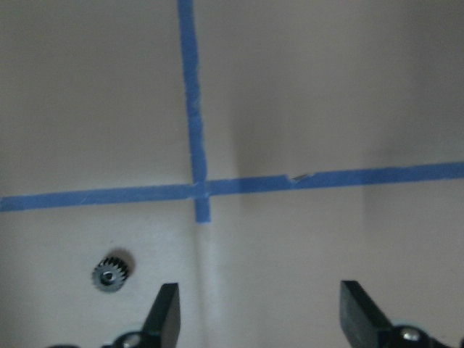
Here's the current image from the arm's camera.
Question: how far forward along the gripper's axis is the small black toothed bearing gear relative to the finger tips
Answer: 0.065 meters

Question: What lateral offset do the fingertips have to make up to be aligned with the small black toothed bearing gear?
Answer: 0.095 meters left

